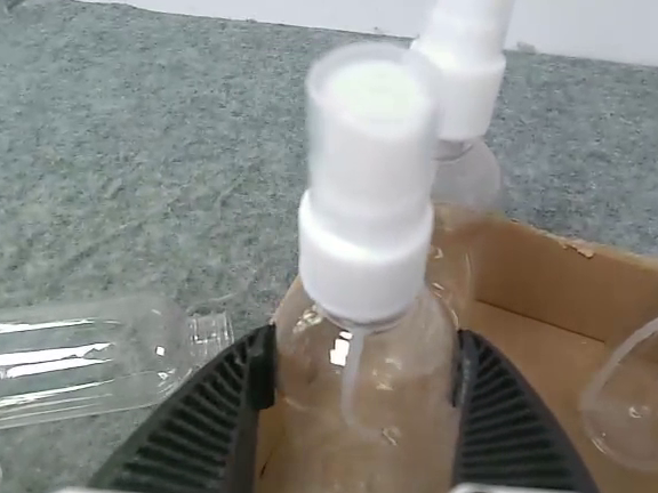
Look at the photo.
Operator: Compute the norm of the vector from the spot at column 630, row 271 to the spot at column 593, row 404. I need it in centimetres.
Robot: approximately 5.1 centimetres
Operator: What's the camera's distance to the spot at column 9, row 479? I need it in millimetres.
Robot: approximately 184 millimetres
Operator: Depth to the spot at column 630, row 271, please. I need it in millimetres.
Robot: approximately 169 millimetres
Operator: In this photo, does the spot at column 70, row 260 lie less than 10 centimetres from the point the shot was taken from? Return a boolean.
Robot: false
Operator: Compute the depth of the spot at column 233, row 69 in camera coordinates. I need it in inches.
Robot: approximately 13.2 inches
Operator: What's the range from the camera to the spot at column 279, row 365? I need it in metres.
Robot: approximately 0.122 metres
